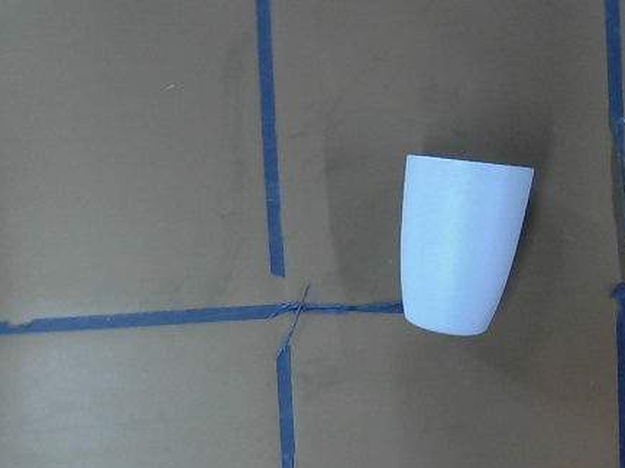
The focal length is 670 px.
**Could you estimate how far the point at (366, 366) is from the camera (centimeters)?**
46.9

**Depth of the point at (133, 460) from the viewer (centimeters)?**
46.9

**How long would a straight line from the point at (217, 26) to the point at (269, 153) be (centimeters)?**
9.3

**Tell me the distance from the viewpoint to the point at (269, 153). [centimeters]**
46.4

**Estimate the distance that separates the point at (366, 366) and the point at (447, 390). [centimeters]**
6.0

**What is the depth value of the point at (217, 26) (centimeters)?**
46.1

